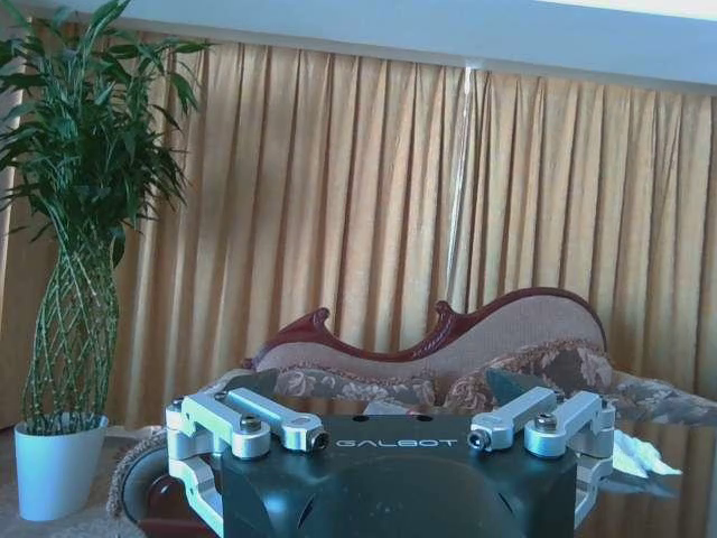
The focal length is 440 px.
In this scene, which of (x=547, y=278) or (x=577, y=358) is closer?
(x=577, y=358)

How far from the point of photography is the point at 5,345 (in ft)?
7.96

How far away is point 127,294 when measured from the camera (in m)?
2.49

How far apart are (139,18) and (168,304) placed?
4.998 ft

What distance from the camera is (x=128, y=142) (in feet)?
5.41

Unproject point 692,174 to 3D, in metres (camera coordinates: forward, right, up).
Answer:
(2.717, 2.064, 0.625)

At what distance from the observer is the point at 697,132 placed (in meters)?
2.73

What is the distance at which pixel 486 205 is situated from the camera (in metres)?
2.65

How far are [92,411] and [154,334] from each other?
669 millimetres

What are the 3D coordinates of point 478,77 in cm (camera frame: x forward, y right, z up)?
(264.2, 71.3, 118.5)

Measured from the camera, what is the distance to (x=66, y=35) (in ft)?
7.77

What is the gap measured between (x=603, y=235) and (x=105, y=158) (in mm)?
2686

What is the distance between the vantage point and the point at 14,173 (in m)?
2.35

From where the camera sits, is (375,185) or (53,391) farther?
(375,185)

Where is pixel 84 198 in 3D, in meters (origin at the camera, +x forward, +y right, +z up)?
(1.757, -1.106, 0.305)

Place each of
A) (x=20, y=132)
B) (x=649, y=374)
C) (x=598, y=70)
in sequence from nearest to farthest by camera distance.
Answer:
(x=20, y=132)
(x=598, y=70)
(x=649, y=374)

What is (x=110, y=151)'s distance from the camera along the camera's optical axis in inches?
69.58

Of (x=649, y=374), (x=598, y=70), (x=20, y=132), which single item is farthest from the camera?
(x=649, y=374)

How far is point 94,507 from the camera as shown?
1817 millimetres

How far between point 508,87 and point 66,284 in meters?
2.56

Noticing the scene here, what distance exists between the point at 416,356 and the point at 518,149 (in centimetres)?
147.6

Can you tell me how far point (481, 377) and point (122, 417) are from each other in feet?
6.61
